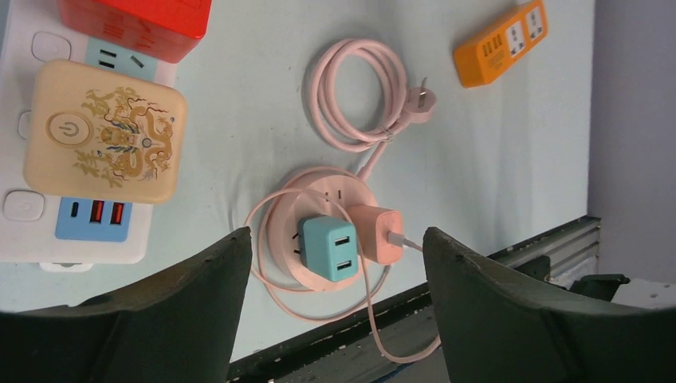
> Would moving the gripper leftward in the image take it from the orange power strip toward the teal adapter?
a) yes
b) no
a
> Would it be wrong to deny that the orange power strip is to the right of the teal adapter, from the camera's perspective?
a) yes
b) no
a
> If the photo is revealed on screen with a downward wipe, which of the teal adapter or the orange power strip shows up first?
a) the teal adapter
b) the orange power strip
b
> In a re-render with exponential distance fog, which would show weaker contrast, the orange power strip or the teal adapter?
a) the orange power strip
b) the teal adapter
a
